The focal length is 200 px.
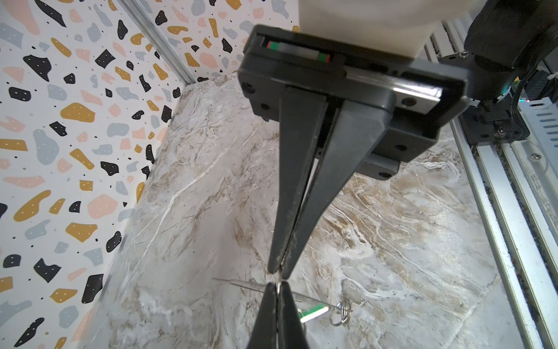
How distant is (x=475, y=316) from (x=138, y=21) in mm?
951

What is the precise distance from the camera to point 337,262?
313 mm

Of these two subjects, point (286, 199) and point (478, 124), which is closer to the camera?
point (286, 199)

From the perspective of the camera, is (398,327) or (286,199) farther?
(398,327)

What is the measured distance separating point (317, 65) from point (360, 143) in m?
0.038

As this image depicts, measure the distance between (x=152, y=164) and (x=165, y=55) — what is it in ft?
1.155

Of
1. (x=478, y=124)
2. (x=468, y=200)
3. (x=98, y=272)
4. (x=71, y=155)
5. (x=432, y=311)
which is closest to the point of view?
(x=432, y=311)

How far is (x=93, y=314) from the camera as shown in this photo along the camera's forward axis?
434mm

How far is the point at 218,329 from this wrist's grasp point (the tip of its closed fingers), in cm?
30.9

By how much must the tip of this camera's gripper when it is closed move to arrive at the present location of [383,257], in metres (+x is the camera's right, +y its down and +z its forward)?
(0.165, 0.053, 0.202)

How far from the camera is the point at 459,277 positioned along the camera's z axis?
0.259 meters

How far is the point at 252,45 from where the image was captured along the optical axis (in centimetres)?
9.2

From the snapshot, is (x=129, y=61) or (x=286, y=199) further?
(x=129, y=61)

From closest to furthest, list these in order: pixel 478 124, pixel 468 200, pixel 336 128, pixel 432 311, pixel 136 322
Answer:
1. pixel 336 128
2. pixel 432 311
3. pixel 468 200
4. pixel 478 124
5. pixel 136 322

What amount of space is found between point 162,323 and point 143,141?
46.5 centimetres

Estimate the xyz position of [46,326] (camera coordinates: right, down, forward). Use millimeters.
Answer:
(-450, 262, 382)

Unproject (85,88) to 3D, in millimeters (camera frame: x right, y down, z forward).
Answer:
(-450, -213, 463)

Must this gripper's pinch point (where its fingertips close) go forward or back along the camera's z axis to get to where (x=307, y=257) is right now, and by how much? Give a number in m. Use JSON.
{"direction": "forward", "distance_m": 0.238}

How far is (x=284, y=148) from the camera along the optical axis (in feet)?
0.285

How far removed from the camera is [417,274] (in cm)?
27.4

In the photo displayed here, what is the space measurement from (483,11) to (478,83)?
0.319ft

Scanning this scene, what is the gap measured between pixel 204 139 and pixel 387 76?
1.741 feet

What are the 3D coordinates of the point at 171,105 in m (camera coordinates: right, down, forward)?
(-0.365, -0.258, 0.689)

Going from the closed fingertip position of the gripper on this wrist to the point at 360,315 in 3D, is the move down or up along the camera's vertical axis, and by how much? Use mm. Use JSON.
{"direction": "down", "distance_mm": 123}

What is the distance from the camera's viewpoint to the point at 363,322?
0.272m

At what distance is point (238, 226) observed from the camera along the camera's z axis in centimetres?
40.0

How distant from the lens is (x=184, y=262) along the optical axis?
1.333 ft
